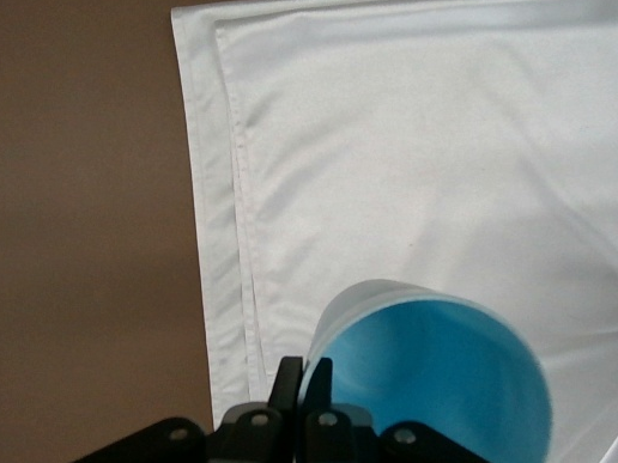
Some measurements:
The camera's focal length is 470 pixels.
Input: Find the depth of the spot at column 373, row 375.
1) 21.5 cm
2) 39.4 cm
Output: 1) 21.5 cm
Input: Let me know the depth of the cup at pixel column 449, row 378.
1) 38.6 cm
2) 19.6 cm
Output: 2) 19.6 cm
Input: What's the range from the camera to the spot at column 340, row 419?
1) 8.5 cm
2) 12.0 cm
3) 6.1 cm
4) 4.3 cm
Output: 2) 12.0 cm
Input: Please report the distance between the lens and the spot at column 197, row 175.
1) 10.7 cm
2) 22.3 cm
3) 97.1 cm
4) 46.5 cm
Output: 4) 46.5 cm
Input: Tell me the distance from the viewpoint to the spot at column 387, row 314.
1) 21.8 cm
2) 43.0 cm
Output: 1) 21.8 cm
